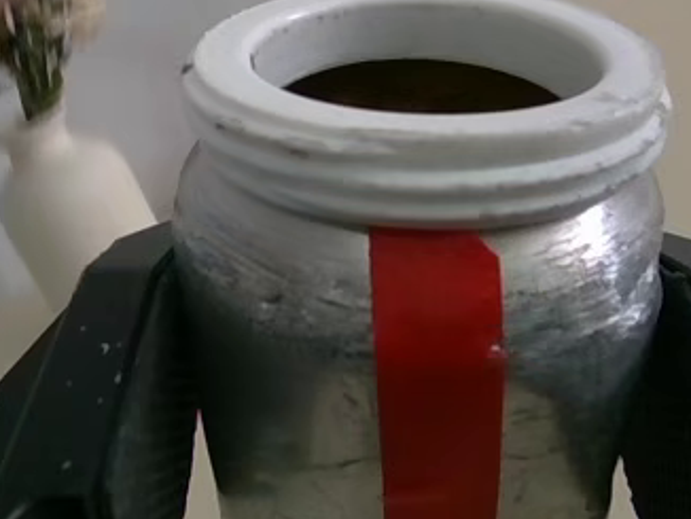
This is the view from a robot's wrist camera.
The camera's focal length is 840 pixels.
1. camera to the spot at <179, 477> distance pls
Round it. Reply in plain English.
The estimated depth of the spot at <179, 477> from the camera is 8 cm.
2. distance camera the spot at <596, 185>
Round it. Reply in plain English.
The spot at <596, 185> sits 7 cm from the camera.
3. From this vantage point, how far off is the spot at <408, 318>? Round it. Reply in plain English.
Seen from the camera, the spot at <408, 318> lies at a depth of 6 cm.
